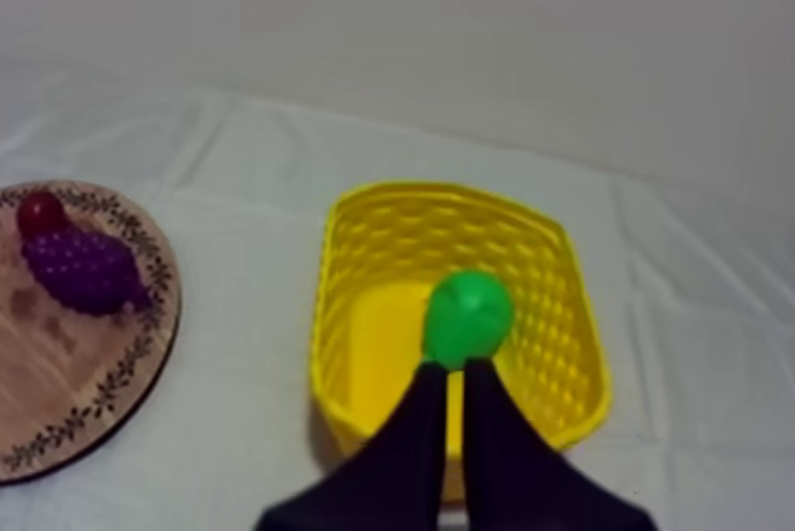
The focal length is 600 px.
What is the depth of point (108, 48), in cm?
60.2
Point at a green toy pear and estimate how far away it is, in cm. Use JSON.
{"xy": [469, 314], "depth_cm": 42.0}
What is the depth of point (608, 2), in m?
0.572
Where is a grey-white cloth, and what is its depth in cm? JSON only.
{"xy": [237, 153], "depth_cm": 56.3}
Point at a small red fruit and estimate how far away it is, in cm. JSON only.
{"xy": [42, 211], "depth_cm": 40.0}
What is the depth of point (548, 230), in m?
0.444
